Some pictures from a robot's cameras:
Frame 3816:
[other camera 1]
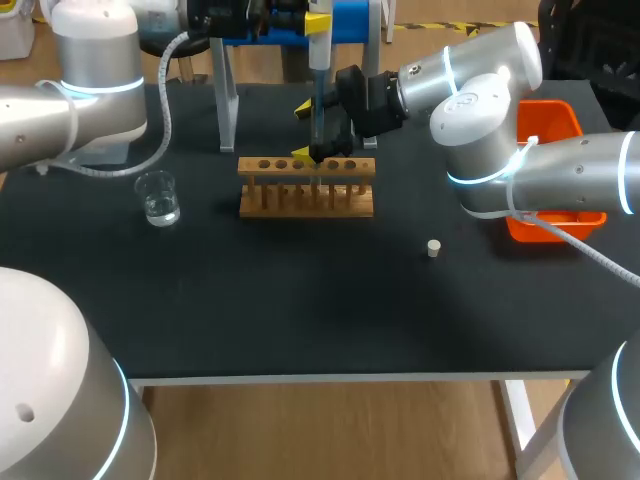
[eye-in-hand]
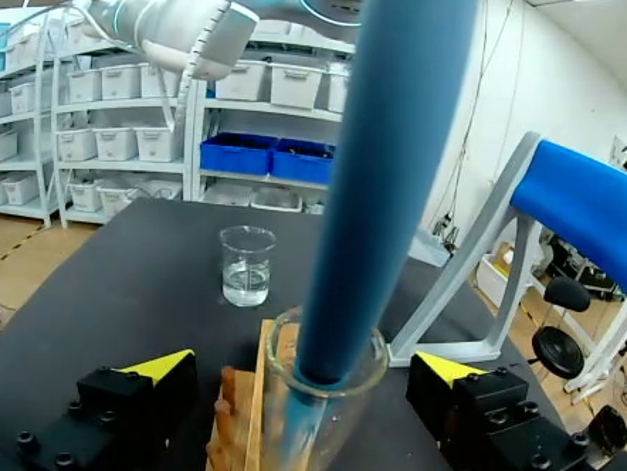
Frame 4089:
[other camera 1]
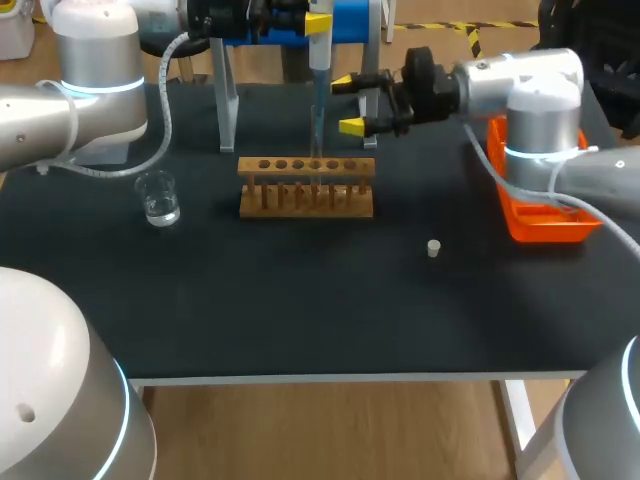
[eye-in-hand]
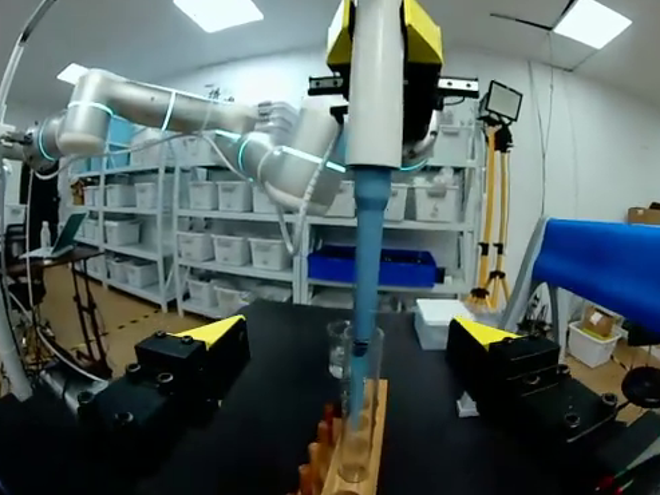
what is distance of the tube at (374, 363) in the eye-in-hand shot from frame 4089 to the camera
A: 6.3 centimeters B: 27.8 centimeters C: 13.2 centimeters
C
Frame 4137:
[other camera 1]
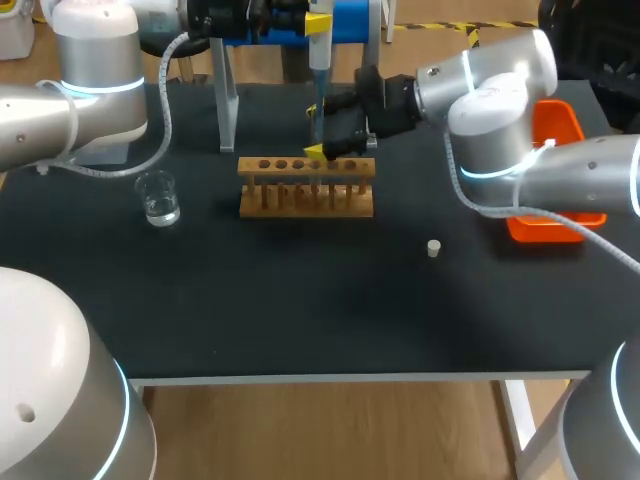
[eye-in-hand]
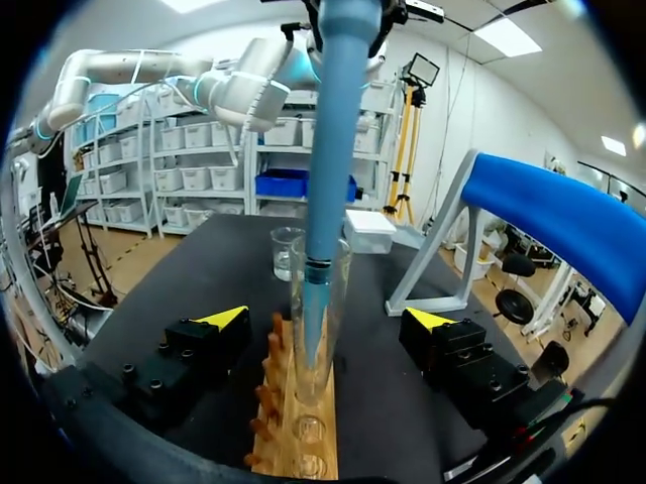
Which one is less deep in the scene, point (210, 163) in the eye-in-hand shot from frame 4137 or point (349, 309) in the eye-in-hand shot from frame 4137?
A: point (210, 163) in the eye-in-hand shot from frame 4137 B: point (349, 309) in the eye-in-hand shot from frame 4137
B
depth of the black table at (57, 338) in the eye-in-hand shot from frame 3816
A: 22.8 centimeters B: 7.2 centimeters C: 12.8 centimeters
A
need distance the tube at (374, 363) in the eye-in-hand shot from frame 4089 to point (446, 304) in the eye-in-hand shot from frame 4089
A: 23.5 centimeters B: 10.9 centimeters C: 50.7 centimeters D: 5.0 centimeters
C
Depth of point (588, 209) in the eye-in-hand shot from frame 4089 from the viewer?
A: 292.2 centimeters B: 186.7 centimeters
B
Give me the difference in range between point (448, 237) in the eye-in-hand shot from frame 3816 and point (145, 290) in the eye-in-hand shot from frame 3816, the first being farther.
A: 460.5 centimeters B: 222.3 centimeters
B
